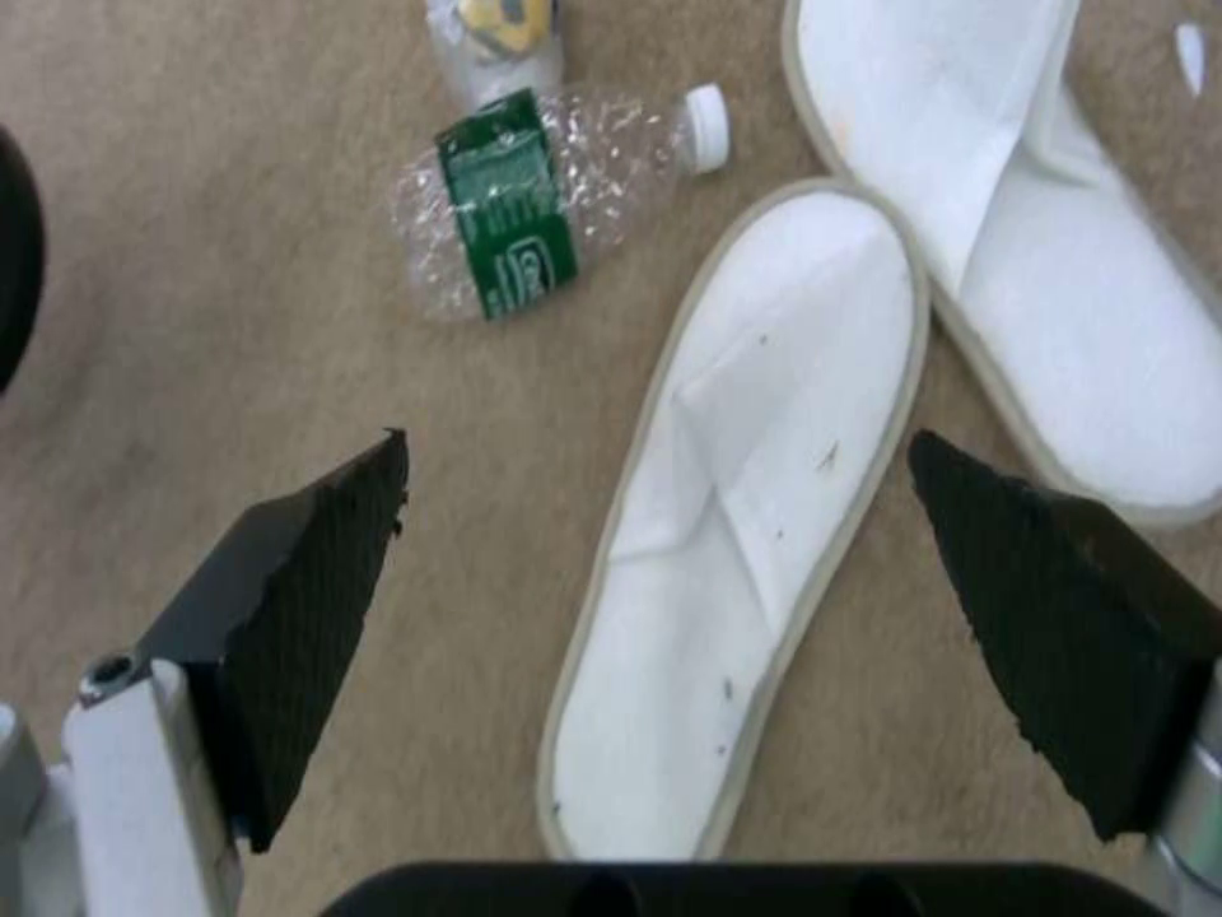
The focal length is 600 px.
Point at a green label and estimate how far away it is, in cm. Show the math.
Position in the image: (498, 163)
Opposite edges: (457, 219), (558, 191)
Size in the image = √((558 - 457)² + (219 - 191)²) = 105 px
Physical size ≈ 4.9 cm
Depth = focal length · physical size / size in the image = 600 · 4.9 / 105 = 28.0 cm
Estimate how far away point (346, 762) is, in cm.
28.0
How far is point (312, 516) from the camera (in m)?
0.087
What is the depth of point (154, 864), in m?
0.053
